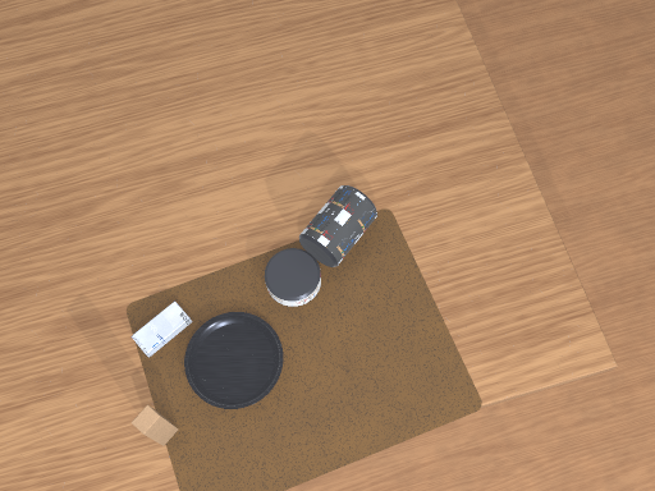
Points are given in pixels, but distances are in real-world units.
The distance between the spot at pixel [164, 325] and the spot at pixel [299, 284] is 0.211 m.
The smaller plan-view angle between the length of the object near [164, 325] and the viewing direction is 53°.
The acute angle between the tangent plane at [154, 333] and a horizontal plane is 0°.
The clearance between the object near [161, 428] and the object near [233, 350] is 0.052 m.
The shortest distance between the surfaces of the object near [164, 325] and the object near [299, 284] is 0.124 m.
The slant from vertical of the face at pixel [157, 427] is 1°.
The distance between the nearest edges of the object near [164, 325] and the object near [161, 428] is 0.097 m.
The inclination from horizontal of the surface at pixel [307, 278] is 0°.
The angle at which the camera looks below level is 67°.
